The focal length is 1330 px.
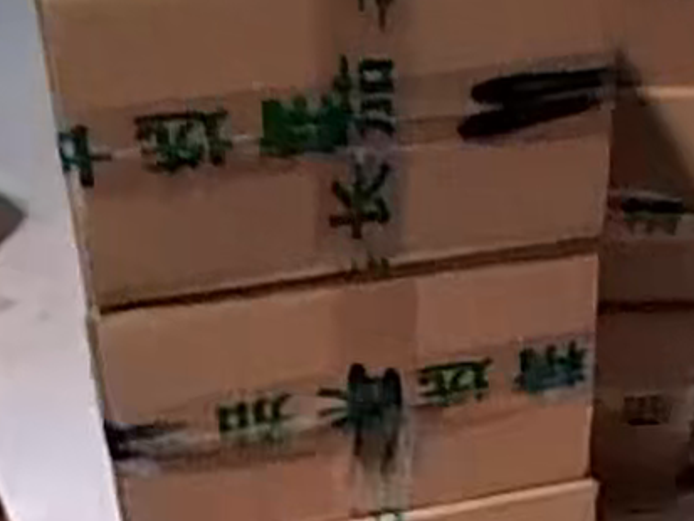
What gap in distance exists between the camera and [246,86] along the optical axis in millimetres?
641

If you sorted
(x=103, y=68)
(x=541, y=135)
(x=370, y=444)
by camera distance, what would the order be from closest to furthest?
(x=103, y=68)
(x=541, y=135)
(x=370, y=444)

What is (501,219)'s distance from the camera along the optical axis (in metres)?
0.723

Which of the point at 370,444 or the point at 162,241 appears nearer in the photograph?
the point at 162,241

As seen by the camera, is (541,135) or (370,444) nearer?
(541,135)

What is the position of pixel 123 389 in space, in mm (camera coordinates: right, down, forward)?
(-121, 70, 723)

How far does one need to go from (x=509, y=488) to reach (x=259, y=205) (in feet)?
0.873

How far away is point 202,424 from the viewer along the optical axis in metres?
0.748

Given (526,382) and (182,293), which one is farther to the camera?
(526,382)

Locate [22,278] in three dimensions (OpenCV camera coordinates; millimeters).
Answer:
(-323, 17, 1334)

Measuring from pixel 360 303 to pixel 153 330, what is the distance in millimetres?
113

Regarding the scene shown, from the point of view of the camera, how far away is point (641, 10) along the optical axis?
0.871 metres

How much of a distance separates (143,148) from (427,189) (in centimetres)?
15.2

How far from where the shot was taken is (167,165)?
2.159 feet

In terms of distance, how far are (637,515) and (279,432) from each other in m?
0.440

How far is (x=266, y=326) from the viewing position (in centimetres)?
72.5

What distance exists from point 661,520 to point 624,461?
0.230 ft

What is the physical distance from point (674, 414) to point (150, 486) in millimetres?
467

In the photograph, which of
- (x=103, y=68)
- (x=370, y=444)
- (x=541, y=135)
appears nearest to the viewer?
(x=103, y=68)

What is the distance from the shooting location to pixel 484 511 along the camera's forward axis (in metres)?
0.828

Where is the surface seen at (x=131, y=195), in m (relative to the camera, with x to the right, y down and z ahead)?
(-0.106, -0.032, 0.661)

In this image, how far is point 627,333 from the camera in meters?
1.004

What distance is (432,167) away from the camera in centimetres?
69.6
